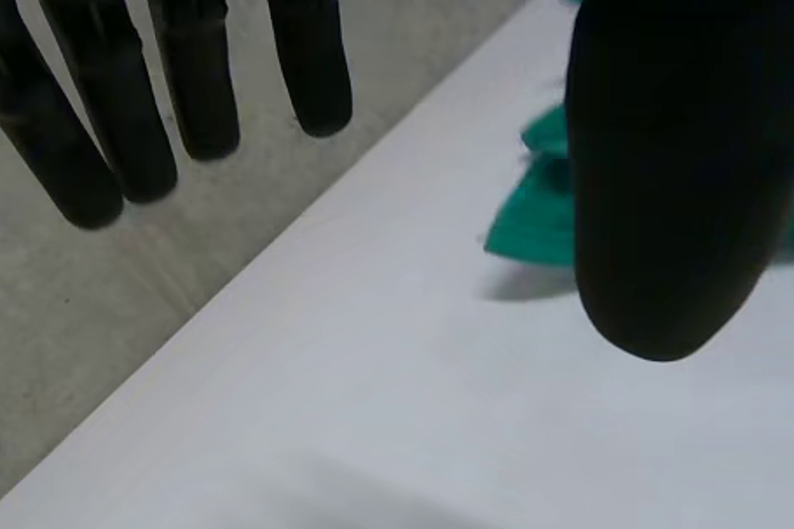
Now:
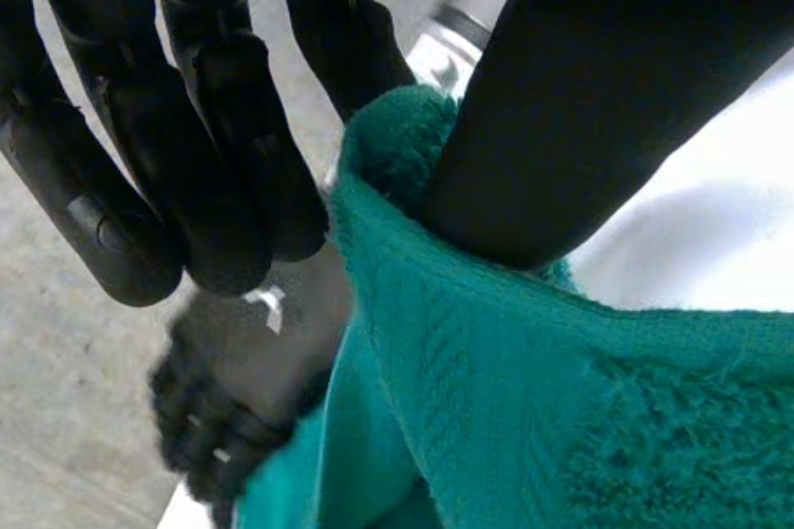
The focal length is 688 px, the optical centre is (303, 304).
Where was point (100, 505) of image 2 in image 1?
[144, 262]
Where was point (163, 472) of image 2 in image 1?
[222, 258]
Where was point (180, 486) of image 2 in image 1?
[237, 279]
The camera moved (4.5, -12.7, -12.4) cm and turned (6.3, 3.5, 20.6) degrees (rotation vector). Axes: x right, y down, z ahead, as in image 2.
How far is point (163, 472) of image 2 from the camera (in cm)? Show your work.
Match in image 1: (222, 258)
Lens distortion: small
With the camera's turn undone = (222, 258) rotated by (-6.3, -3.5, -20.6) degrees = (182, 371)
Parallax in y = 371 - 472 = -101 px
Pixels from centre = 371 - 304 = 67 px
Depth = (focal length * move down - pixels from centre * move ahead) / parallax = (688 * (-12.7) - 67 * (-12.4)) / (-101) = (-8737.6 - (-830.8)) / (-101) = -7906.8 / (-101) = 78.3 cm
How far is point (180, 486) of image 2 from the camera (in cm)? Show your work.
Match in image 1: (237, 279)
Lens distortion: small
With the camera's turn undone = (237, 279) rotated by (-6.3, -3.5, -20.6) degrees = (204, 386)
Parallax in y = 386 - 486 = -100 px
Pixels from centre = 386 - 304 = 82 px
Depth = (focal length * move down - pixels from centre * move ahead) / parallax = (688 * (-12.7) - 82 * (-12.4)) / (-100) = (-8737.6 - (-1016.8)) / (-100) = -7720.8 / (-100) = 77.2 cm
